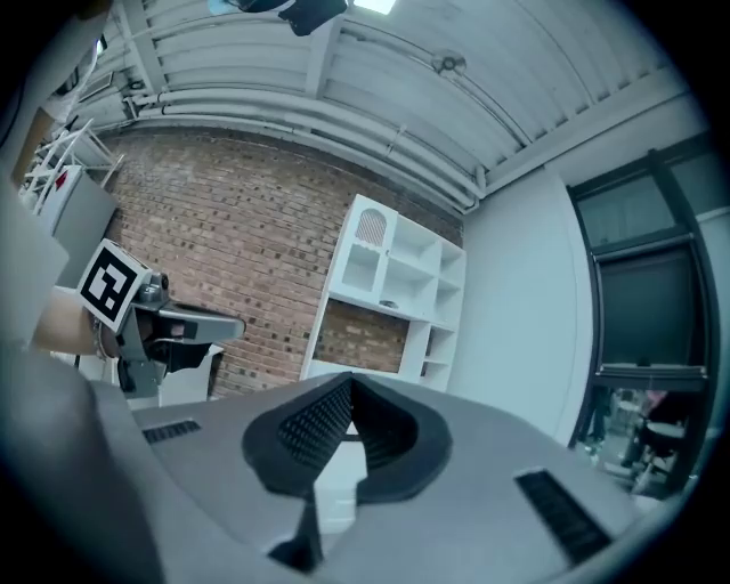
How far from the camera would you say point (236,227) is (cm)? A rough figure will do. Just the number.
101

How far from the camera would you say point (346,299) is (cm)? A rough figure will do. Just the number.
104

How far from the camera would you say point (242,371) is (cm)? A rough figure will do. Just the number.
94

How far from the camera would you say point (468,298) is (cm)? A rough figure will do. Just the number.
140

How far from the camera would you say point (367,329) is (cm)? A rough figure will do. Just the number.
125

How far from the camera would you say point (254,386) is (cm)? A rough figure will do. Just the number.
96

